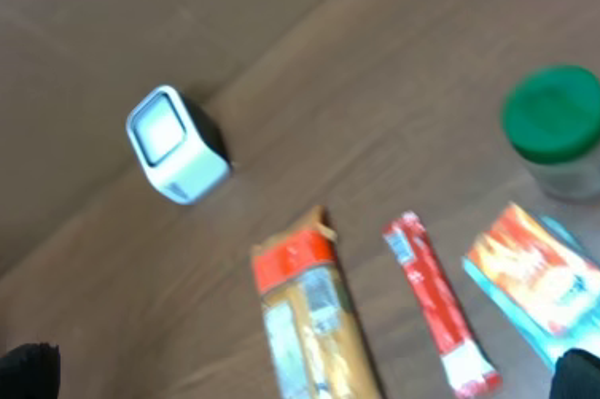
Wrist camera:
> How far ahead of the fingertips is the red packet at column 473, row 377, measured along the gripper's pointing direction? Answer in cm. Answer in a sentence.
Only counting the approach direction, the red packet at column 473, row 377 is forward of the fingertip plane by 20.4 cm.
> The green-lidded round container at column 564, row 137: how far in front of the fingers, along the direction the hand points? Answer in cm. Answer in a sentence.
Projected onto the approach axis, the distance from the fingertips to the green-lidded round container comes to 23.4 cm.
> Operator question: how far should I jog the arm left/right and up/down to center on the red packet at column 473, row 377? Answer in cm. Answer in a sentence.
The in-plane displacement between the gripper axis and the red packet at column 473, row 377 amounts to 11.7 cm right and 20.6 cm down.
> can u tell if the green-lidded round container is left or right of gripper
Answer in a sentence.
In this image, the green-lidded round container sits on the gripper's right.
